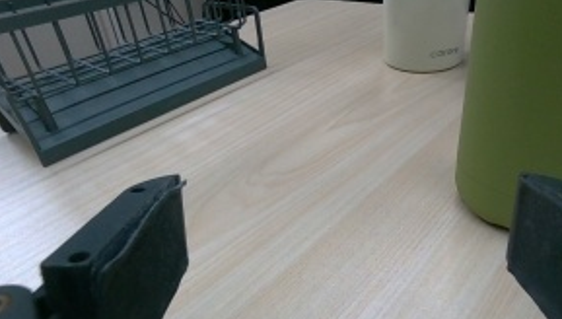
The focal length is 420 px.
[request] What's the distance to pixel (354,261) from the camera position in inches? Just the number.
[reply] 8
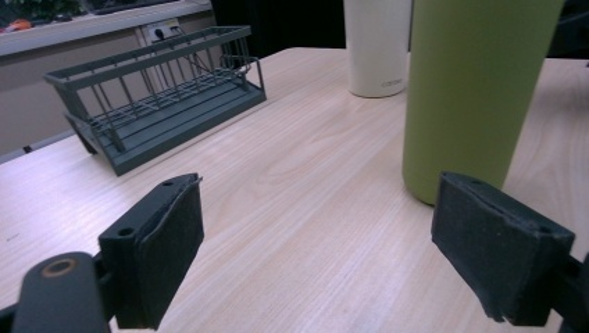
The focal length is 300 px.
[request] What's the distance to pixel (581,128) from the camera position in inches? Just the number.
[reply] 11
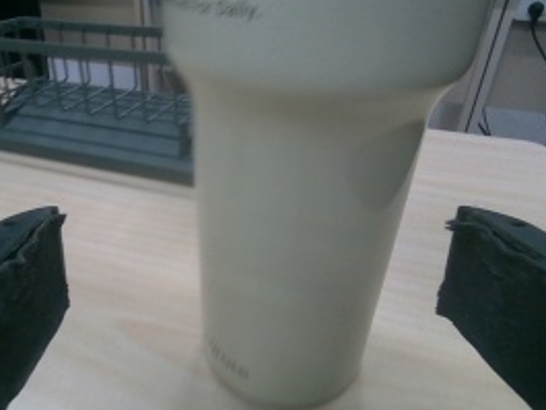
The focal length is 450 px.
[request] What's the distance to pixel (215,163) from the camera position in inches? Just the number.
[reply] 6
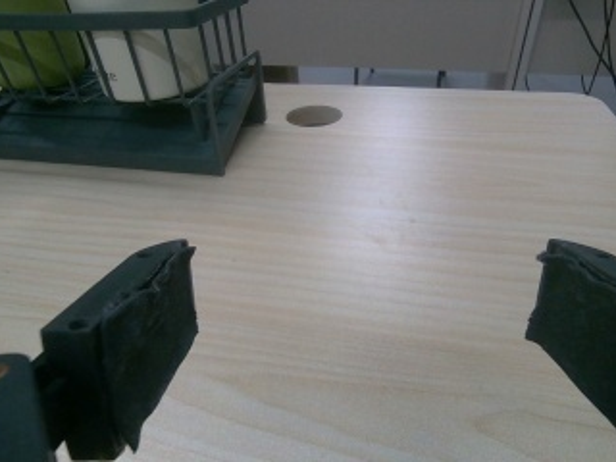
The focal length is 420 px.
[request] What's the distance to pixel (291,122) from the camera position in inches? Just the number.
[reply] 14
